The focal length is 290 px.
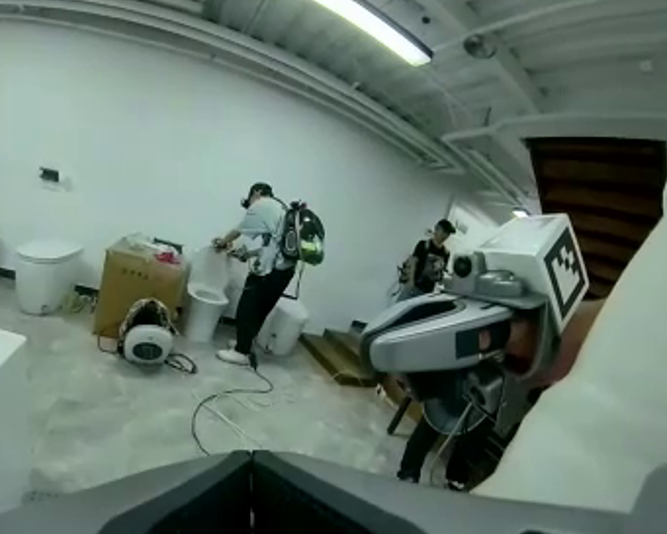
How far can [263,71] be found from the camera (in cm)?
254.7

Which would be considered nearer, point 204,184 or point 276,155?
point 204,184

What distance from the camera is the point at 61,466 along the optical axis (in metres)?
0.630

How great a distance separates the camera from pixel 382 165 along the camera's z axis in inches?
136.85

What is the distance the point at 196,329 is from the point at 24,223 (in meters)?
1.920

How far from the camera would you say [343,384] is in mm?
2590

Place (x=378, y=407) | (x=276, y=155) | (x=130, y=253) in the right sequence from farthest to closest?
(x=276, y=155) → (x=378, y=407) → (x=130, y=253)

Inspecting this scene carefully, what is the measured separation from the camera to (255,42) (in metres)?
2.178

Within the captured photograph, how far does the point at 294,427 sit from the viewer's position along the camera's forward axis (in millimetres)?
1633

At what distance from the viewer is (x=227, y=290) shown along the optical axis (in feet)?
9.354

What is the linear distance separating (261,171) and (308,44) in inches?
49.91

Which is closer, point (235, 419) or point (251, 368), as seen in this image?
point (235, 419)

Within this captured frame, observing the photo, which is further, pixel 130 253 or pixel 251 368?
pixel 251 368

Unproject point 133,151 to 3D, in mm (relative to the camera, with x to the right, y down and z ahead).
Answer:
(-1686, -1103, 2194)

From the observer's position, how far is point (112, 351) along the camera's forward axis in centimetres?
152.9

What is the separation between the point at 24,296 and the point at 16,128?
1.614 meters

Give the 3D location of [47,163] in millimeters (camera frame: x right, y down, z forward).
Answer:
(-2386, -1045, 1801)

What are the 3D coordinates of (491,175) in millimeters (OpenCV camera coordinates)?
(1857, -1078, 3440)

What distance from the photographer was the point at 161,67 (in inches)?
85.78

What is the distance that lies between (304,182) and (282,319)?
1.425 metres

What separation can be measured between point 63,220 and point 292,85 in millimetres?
2475

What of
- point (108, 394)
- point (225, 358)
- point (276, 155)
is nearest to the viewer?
point (108, 394)

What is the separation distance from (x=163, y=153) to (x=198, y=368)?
1.932 meters
